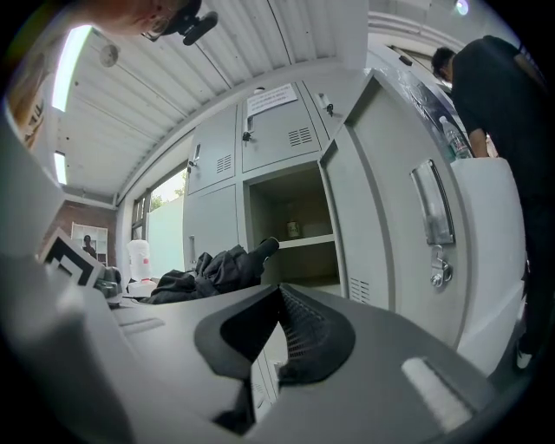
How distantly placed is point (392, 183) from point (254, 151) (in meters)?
0.398

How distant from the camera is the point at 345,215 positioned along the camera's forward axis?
0.268 meters

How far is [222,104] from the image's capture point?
111.5 cm

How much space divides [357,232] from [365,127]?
0.190m

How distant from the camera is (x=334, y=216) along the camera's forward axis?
0.990ft

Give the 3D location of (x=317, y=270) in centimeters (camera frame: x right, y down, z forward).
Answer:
(21.3, 27.6, 66.8)

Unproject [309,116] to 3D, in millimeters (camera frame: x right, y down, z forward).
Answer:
(101, -342, 362)

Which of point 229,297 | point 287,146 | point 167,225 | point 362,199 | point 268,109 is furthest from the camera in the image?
point 167,225

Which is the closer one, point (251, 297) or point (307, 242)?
point (251, 297)

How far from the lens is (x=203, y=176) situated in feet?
1.555

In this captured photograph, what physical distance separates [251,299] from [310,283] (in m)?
0.579

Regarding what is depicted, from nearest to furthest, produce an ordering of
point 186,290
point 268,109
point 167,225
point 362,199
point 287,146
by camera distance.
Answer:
point 186,290 < point 362,199 < point 287,146 < point 268,109 < point 167,225

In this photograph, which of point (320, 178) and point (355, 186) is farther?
point (320, 178)

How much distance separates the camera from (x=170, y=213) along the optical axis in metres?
1.776

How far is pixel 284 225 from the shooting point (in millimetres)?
740

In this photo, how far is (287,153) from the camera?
367 millimetres

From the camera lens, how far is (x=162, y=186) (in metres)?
2.005

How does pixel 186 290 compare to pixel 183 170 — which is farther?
pixel 183 170

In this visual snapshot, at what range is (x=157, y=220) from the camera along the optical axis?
1.932m

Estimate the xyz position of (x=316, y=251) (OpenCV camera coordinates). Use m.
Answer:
(0.204, 0.173, 0.686)

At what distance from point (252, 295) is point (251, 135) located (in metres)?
0.501

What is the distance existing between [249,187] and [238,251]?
284 millimetres

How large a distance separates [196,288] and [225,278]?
40 millimetres
